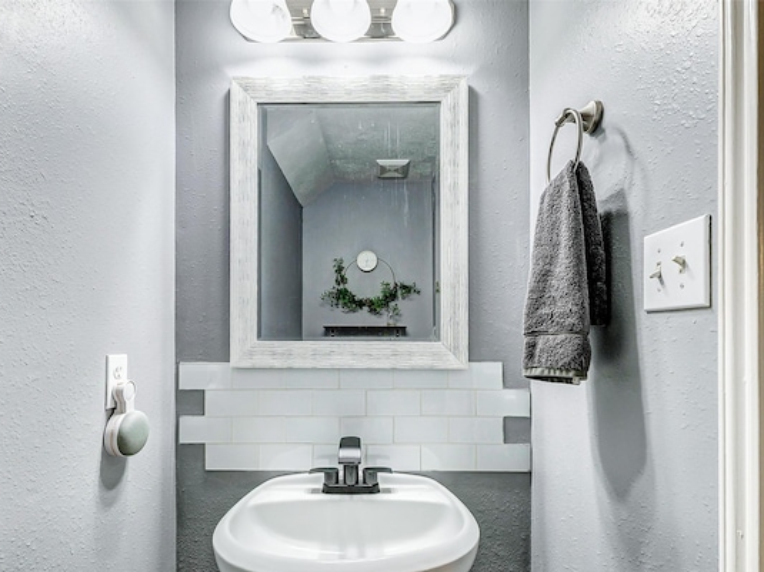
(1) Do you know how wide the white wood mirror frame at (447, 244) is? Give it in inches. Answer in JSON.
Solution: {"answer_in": 21.0}
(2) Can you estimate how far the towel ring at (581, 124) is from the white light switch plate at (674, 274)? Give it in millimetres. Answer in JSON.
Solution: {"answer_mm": 353}
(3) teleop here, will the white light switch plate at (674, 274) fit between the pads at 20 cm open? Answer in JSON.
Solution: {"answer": true}
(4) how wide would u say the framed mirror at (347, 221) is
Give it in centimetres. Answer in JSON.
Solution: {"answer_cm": 52.9}
